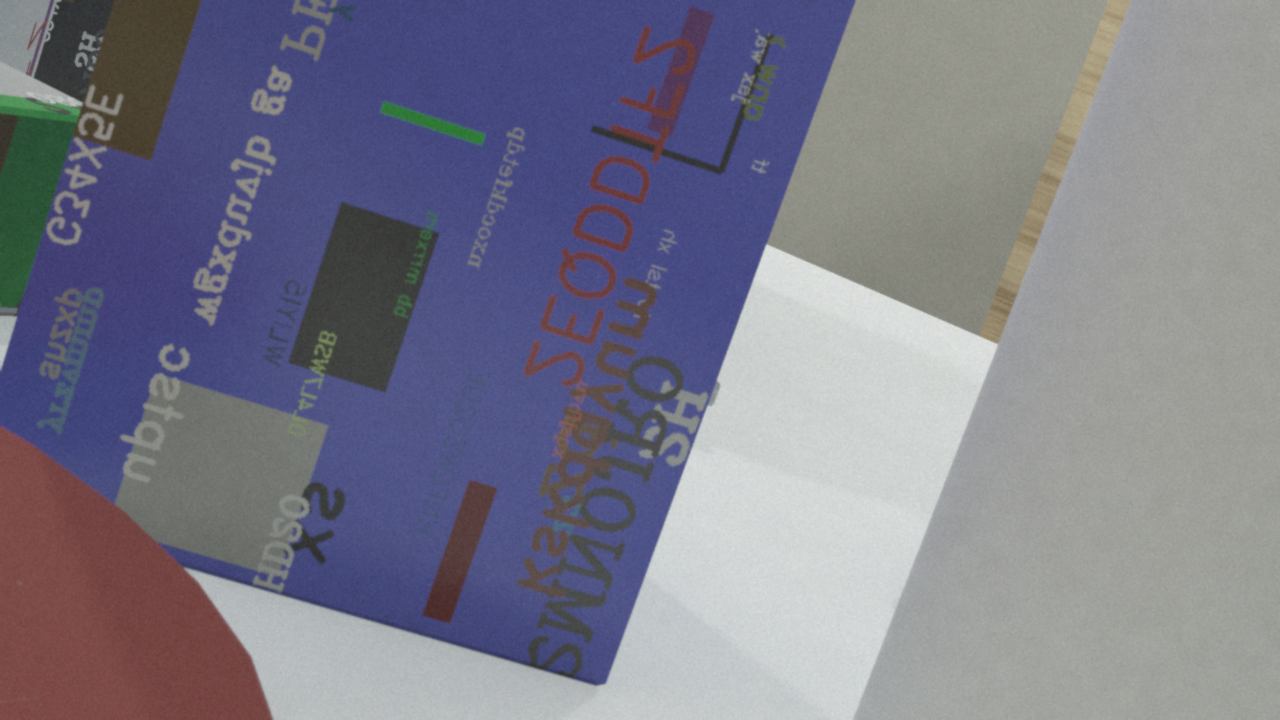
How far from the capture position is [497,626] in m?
0.289

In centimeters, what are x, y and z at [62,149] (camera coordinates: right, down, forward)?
(-7.6, -2.8, 35.0)

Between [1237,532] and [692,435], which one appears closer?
[1237,532]

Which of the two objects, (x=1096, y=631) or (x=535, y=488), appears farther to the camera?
(x=535, y=488)

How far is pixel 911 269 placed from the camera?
10.906ft

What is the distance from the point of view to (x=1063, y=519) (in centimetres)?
22.5

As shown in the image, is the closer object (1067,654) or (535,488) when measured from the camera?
(1067,654)

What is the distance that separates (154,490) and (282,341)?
21 millimetres

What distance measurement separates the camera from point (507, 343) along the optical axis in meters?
0.281

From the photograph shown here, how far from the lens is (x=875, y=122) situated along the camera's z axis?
3.338 metres

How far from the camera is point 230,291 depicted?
27.6cm

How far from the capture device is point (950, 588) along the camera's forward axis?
0.238m

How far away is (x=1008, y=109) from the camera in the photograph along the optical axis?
3.262 metres

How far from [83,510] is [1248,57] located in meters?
0.111

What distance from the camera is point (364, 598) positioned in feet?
0.940

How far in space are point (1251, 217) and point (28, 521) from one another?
111 mm

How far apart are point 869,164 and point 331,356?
10.142 ft

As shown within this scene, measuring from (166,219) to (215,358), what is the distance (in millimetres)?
16

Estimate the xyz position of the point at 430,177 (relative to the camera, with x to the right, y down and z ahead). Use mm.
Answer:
(-22, -19, 276)

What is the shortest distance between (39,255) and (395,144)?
0.038 meters

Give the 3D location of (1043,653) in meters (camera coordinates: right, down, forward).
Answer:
(0.034, 0.025, 0.225)
